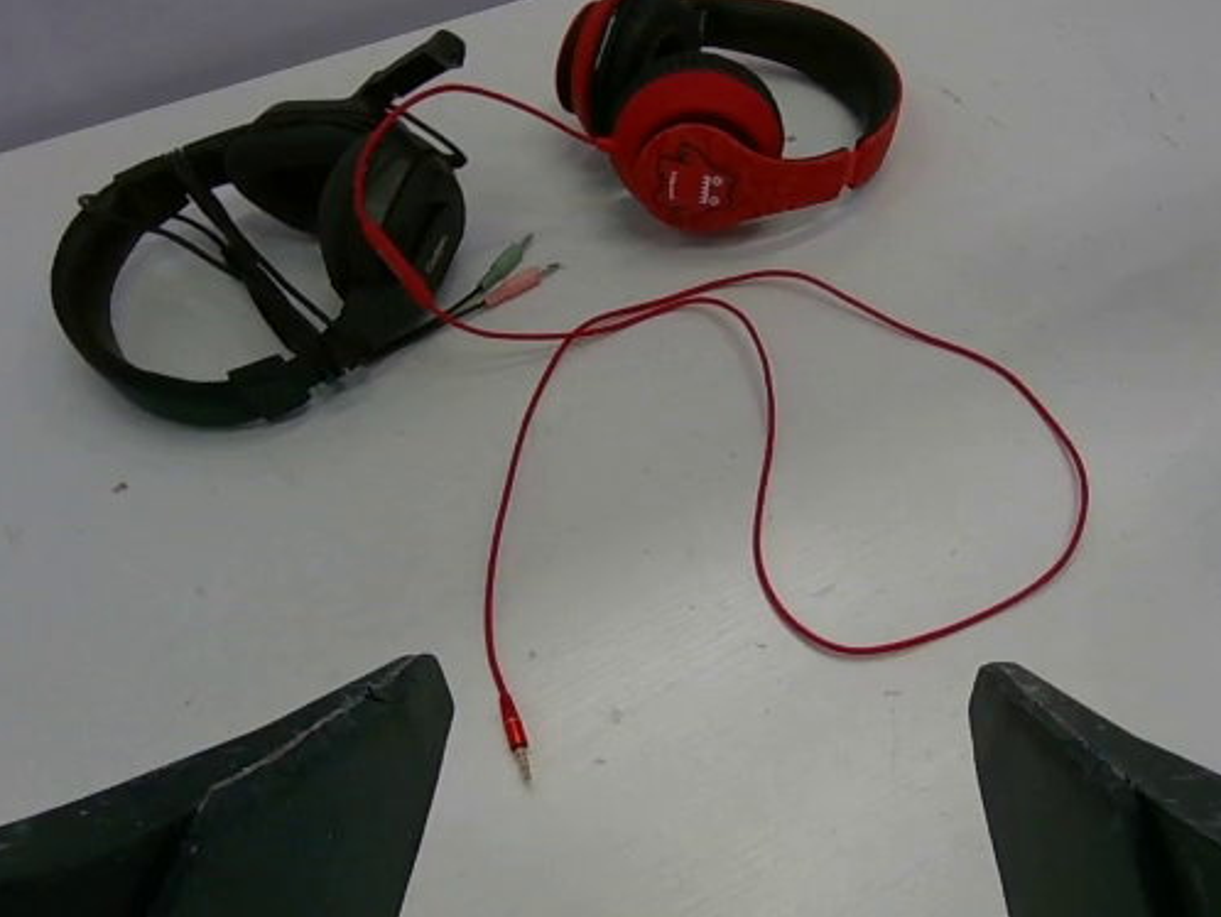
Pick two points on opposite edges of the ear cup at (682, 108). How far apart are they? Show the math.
Real size ≈ 7.8 cm
Edge pixels: (618, 112), (774, 103)
Apparent size = sqrt((774 - 618)^2 + (112 - 103)^2) = 156 px
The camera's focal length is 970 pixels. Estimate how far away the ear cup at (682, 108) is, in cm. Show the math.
Depth = focal length * real size / apparent size = 970 * 7.8 / 156 = 48.5 cm
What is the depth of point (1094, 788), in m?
0.097
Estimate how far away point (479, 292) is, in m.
0.501
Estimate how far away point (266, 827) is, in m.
0.095
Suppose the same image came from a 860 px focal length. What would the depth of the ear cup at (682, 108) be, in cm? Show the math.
Depth = focal length * real size / apparent size = 860 * 7.8 / 156 = 43.0 cm
